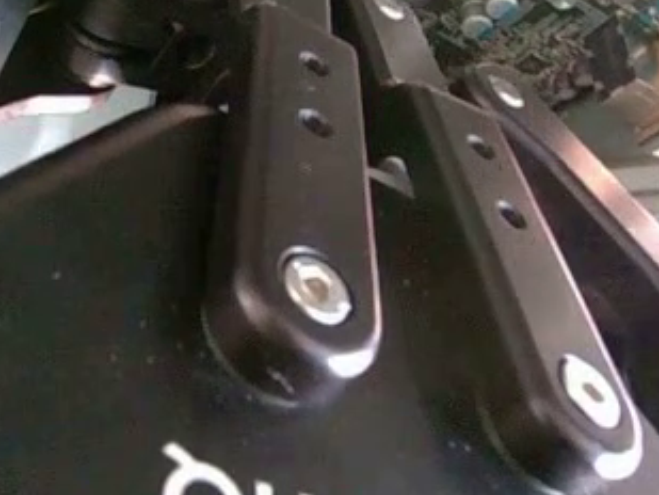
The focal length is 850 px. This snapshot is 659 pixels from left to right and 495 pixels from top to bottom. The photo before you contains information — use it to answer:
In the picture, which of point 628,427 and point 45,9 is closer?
point 628,427

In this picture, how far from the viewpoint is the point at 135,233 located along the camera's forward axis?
0.216 feet

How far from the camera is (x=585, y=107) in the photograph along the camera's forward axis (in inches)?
10.28

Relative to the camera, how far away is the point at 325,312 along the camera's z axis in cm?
6.3

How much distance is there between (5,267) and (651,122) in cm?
21.5

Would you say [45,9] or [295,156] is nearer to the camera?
[295,156]

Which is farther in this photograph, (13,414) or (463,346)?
(463,346)

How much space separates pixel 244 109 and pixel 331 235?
0.017m

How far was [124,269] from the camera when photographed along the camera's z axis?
6.3cm

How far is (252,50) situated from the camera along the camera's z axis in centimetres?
8.5

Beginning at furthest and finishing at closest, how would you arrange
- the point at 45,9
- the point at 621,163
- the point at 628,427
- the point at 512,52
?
the point at 512,52
the point at 621,163
the point at 45,9
the point at 628,427

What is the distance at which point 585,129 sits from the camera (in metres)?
0.259

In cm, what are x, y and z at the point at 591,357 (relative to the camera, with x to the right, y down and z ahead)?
(2.1, 0.9, 7.6)

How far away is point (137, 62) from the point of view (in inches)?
3.98

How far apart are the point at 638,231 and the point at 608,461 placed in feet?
0.138

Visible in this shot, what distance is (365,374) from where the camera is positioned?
0.068 m

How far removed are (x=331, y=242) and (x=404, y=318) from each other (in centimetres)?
1.1

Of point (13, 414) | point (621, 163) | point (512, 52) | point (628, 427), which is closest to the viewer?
point (13, 414)

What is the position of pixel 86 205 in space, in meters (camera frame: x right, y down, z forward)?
(-0.019, -0.003, 0.065)

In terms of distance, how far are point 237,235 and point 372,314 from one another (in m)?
0.012

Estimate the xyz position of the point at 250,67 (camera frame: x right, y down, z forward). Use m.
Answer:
(-0.008, -0.018, 0.083)

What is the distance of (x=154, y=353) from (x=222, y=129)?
0.093 ft

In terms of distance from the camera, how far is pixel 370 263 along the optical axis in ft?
0.229
